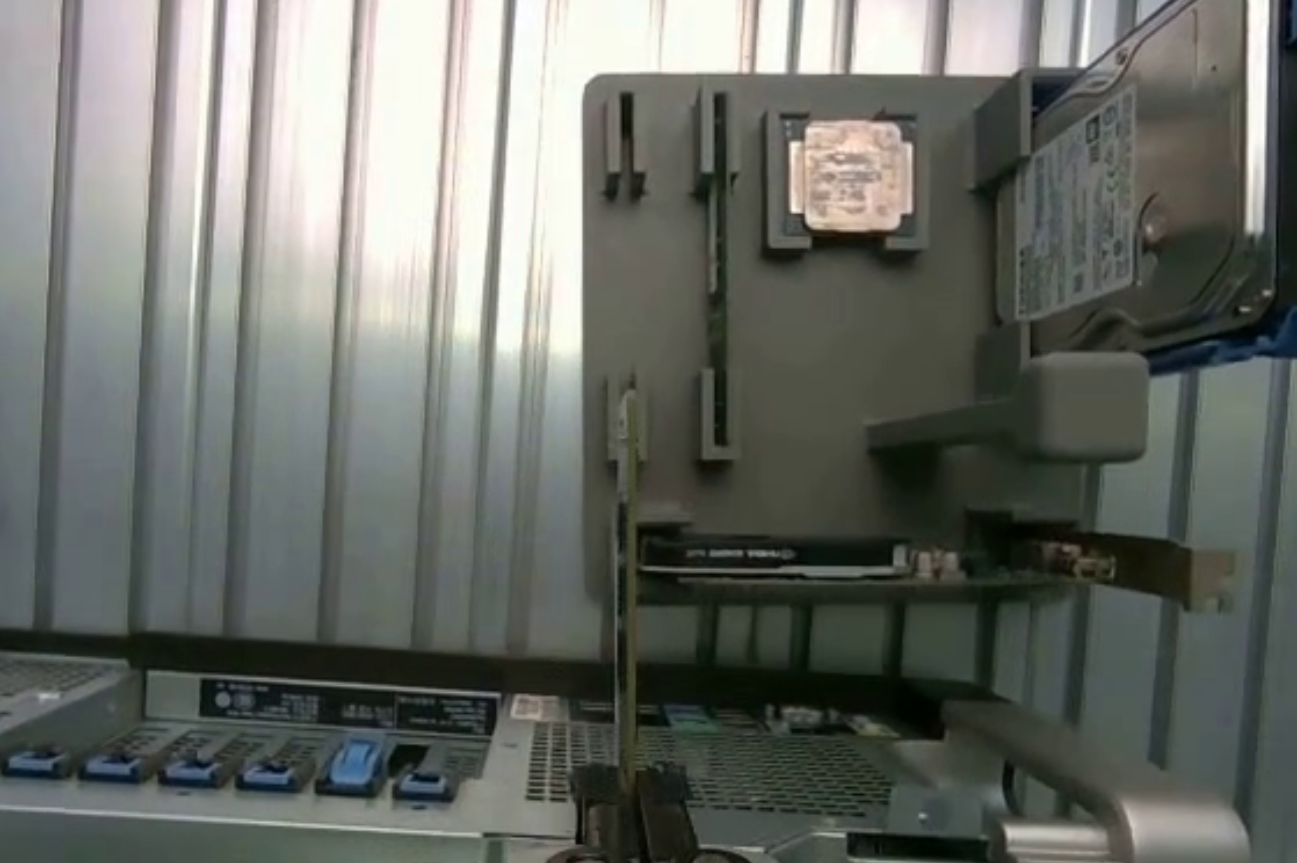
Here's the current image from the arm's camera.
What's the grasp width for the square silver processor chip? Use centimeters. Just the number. 4.5
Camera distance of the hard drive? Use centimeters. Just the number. 27.5
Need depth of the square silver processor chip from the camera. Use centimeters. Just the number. 35.9
